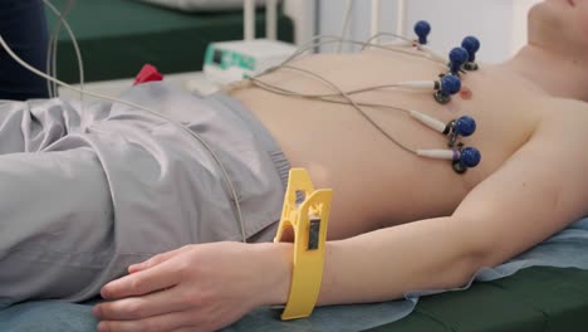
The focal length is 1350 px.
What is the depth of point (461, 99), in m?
1.56
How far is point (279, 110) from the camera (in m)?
1.52
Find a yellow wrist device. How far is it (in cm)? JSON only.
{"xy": [305, 240], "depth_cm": 124.4}
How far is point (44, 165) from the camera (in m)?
1.27
